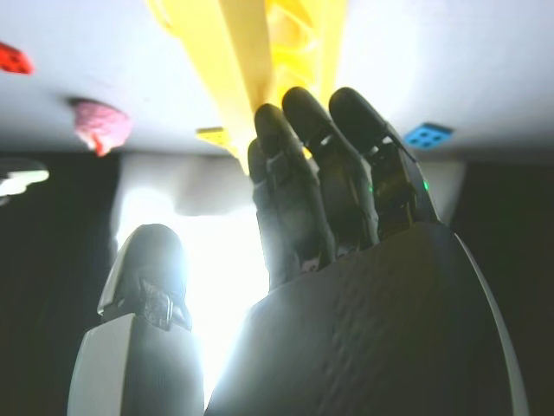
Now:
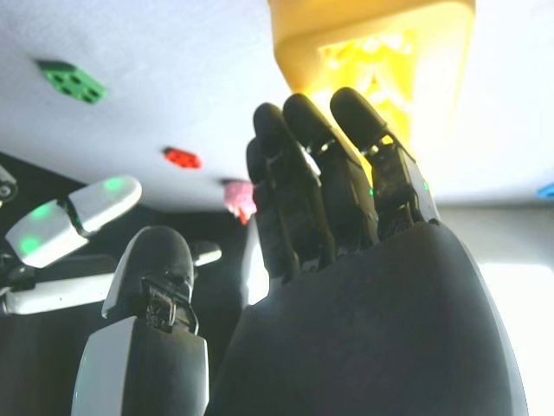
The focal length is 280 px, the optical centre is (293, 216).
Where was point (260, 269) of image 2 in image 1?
[132, 220]
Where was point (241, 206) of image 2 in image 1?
[97, 134]
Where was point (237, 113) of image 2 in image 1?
out of view
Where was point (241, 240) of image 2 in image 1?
[110, 188]
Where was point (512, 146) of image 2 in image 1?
[380, 78]
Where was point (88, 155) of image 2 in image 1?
out of view
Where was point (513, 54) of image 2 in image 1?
out of view
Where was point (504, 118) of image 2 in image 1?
[371, 36]
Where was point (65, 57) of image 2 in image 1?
out of view
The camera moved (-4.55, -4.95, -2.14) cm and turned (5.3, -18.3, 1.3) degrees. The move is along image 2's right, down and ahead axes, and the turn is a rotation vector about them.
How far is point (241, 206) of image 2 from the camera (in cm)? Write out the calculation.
Same point in image 1: (97, 134)
Lens distortion: small
With the camera's turn undone = (97, 134) rotated by (-5.3, 18.3, -1.3) degrees = (210, 174)
Disparity in y = 174 - 206 = -32 px
Pixels from centre = 174 - 216 = -42 px
Depth = (focal length * move down - pixels from centre * move ahead) / disparity = (280 * (-4.95) - (-42) * (-2.14)) / (-32) = (-1386 - 89.88) / (-32) = -1475.88 / (-32) = 46.1 cm
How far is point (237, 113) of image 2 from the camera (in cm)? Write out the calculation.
Same point in image 1: out of view, so can't triangulate
Depth ≈ 28.2 cm
